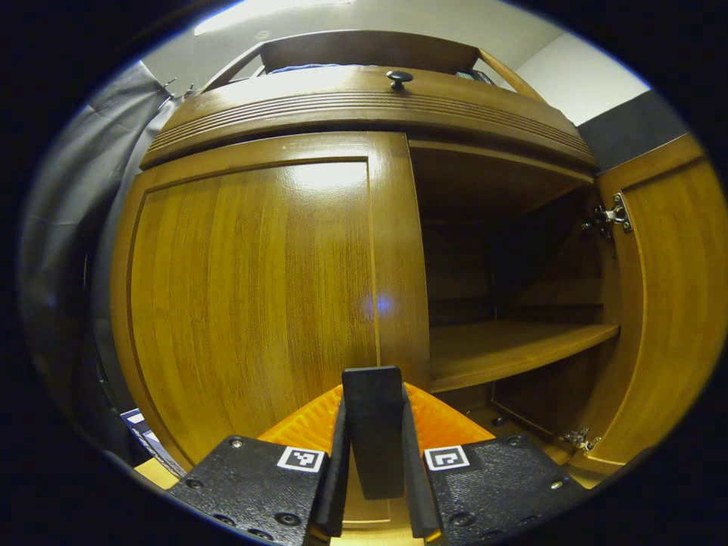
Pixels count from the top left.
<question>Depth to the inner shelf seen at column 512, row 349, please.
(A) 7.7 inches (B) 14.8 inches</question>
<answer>A</answer>
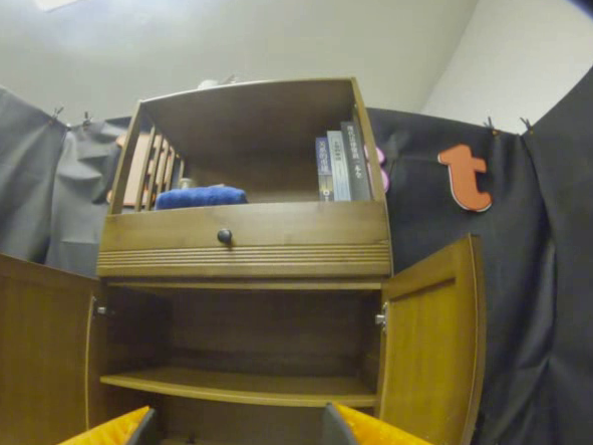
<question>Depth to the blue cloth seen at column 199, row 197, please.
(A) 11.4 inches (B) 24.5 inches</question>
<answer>B</answer>
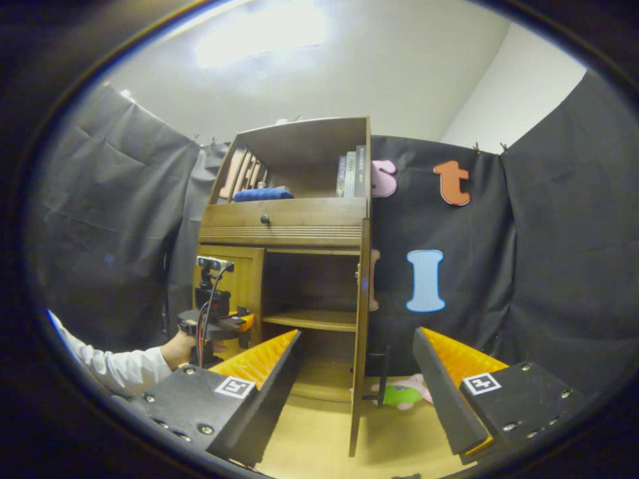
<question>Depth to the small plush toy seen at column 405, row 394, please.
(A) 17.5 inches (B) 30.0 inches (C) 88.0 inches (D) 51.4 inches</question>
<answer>A</answer>
